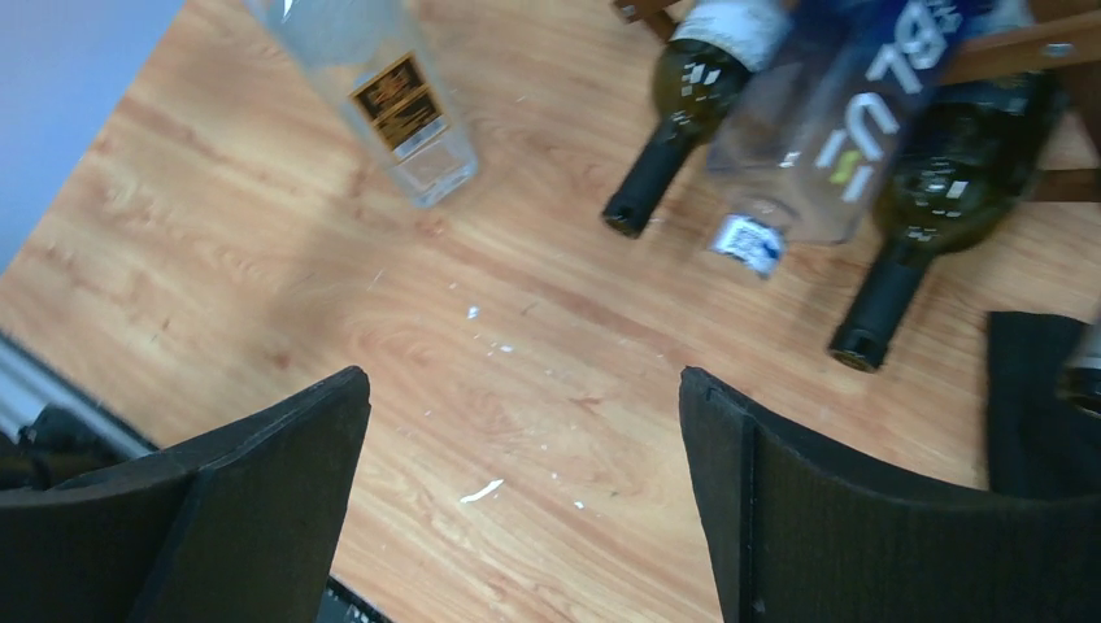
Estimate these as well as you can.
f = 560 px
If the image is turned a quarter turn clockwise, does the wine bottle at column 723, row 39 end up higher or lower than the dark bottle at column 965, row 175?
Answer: Higher
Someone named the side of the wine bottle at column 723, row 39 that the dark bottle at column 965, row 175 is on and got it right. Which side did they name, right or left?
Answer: Right
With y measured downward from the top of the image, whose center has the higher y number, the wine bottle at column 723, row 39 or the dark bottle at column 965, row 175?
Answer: The dark bottle
